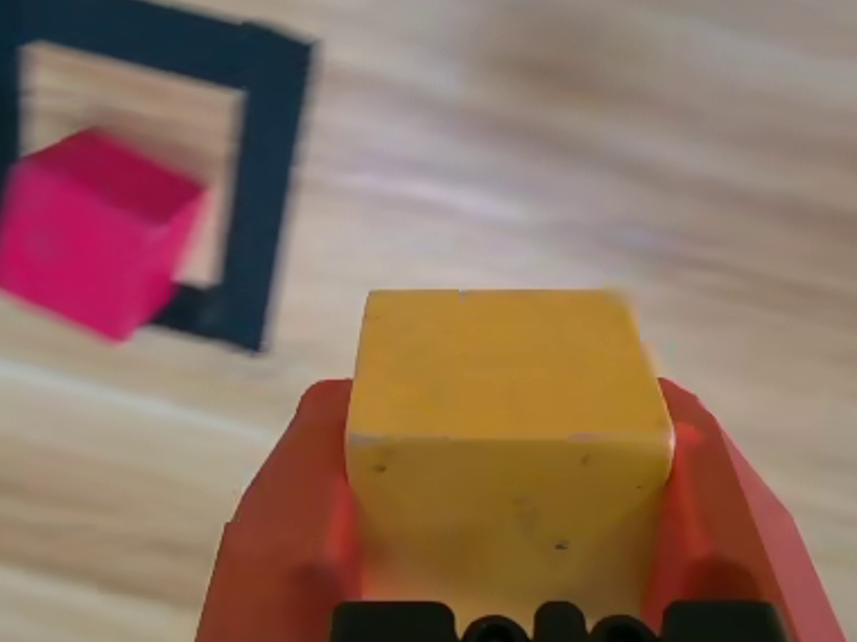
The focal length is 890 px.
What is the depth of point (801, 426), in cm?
28.8
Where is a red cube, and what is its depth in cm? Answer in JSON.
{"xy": [93, 222], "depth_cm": 23.1}
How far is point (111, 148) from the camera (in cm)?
25.8
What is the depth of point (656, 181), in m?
0.255
